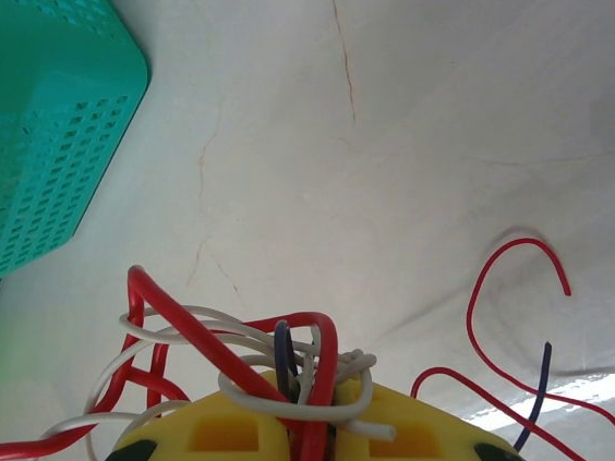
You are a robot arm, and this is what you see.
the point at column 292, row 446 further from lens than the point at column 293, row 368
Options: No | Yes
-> No
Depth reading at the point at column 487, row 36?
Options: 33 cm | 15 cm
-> 15 cm
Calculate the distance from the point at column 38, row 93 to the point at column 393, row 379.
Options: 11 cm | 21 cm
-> 21 cm
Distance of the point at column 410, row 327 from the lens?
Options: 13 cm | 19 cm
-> 19 cm
